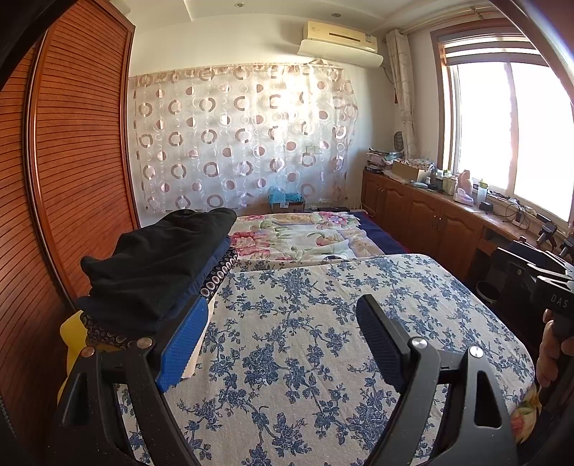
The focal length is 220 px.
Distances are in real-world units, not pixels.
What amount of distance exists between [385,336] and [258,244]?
99.9 cm

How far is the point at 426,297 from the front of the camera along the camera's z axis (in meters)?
0.32

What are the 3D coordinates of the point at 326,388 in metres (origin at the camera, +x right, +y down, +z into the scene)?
(0.050, 0.162, 0.205)

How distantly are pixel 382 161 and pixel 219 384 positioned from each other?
6.860 feet

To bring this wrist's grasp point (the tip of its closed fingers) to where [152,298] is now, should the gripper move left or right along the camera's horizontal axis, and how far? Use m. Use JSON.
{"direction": "left", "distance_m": 0.134}

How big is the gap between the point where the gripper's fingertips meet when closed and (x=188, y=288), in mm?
150

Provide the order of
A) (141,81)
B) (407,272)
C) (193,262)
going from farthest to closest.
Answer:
(141,81), (407,272), (193,262)

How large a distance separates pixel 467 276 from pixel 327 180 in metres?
1.51

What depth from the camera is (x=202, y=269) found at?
0.874 ft

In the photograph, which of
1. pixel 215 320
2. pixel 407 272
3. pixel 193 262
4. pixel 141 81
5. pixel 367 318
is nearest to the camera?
pixel 367 318

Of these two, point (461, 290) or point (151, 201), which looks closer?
point (461, 290)

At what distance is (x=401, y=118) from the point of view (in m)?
1.64

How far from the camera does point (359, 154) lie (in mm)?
2002

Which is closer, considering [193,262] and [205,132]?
[193,262]

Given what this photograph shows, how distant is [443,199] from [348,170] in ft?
3.47

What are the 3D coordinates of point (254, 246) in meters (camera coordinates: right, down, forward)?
(-0.125, 0.019, 1.035)

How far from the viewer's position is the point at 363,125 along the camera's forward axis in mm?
1882

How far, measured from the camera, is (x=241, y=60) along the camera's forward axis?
1.45m

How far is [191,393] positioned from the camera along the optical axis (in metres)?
0.19

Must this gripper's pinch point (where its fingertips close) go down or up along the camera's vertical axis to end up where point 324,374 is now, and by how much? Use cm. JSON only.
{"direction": "down", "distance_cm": 11.8}

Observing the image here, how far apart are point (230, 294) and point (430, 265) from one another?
42.1cm

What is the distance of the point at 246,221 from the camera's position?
1322mm

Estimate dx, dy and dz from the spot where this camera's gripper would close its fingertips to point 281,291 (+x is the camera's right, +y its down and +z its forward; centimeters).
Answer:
(0.1, 4.8, 23.5)

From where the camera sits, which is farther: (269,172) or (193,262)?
(269,172)

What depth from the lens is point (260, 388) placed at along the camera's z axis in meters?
0.21

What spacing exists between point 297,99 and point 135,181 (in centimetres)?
168.0

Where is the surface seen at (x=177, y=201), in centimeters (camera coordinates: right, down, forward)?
(-96.5, -37.7, 188.3)
